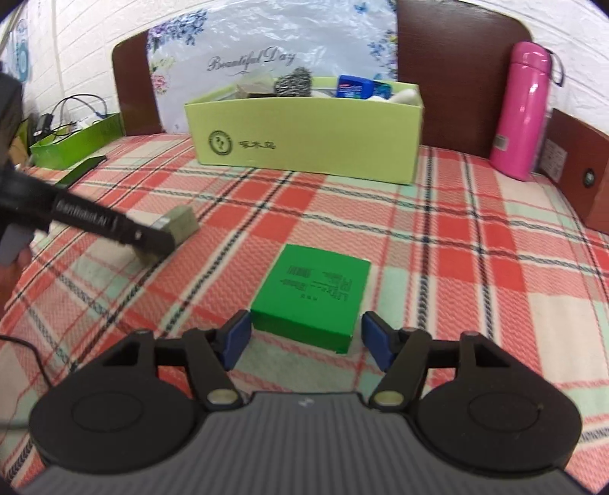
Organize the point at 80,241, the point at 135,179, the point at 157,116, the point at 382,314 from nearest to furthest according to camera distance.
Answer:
the point at 382,314 → the point at 80,241 → the point at 135,179 → the point at 157,116

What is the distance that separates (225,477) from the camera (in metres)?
0.034

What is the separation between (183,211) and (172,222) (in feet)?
0.046

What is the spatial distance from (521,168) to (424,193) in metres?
0.167

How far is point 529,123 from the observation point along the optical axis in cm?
25.1

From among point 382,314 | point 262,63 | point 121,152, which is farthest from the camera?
point 121,152

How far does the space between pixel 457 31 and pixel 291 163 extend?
12.25 inches

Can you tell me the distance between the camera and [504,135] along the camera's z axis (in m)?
0.285

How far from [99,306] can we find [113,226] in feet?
0.340

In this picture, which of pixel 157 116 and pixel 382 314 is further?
pixel 157 116

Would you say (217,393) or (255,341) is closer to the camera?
(217,393)

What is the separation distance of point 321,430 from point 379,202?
24.5 cm

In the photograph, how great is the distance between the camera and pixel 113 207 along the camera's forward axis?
29.8cm

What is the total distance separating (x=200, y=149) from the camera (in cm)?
33.7

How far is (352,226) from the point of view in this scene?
0.798 feet

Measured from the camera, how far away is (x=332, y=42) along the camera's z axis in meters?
0.338

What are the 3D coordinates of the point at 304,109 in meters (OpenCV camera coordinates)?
(-0.002, -0.141, 0.263)

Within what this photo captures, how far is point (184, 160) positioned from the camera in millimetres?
374

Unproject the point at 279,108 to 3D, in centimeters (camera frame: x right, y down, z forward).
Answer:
(-2.8, -14.6, 27.1)

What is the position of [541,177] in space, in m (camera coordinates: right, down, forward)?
(0.355, -0.107, 0.307)

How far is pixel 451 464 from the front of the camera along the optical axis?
3.5cm

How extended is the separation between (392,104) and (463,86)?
0.195 metres
